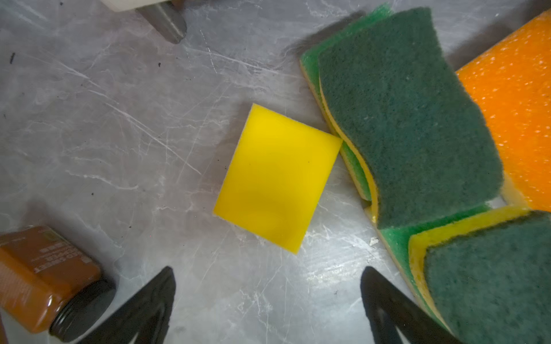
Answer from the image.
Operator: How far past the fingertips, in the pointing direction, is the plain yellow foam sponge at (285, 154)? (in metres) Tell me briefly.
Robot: Something like 0.073 meters.
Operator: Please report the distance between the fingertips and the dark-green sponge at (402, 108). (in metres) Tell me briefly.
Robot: 0.115 meters.
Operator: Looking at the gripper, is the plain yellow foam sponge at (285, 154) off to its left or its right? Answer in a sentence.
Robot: That's right.
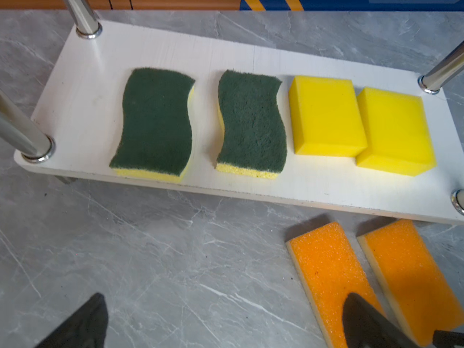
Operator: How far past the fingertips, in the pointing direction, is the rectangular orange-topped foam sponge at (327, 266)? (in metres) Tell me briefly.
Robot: Something like 0.138 meters.
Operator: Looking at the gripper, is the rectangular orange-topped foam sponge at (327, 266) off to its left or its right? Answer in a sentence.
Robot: That's right.
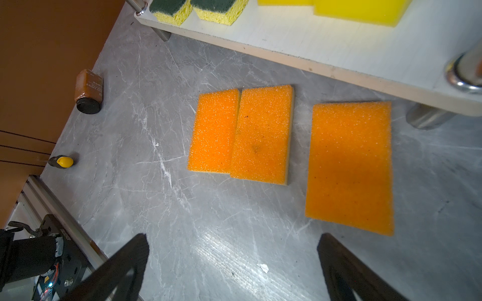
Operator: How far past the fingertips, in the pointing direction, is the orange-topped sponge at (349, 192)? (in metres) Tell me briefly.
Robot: Something like 0.060 meters.
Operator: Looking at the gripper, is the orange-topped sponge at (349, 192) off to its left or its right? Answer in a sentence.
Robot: That's right.
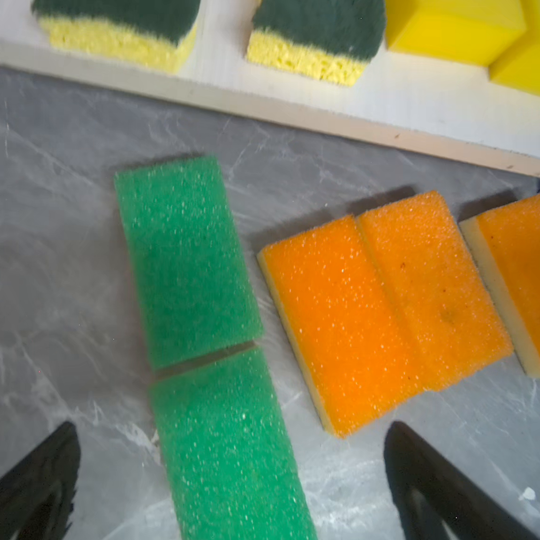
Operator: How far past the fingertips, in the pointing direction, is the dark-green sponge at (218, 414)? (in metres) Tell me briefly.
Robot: Something like 0.059 meters.
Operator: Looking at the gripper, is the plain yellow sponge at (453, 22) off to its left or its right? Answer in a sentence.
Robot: That's right.
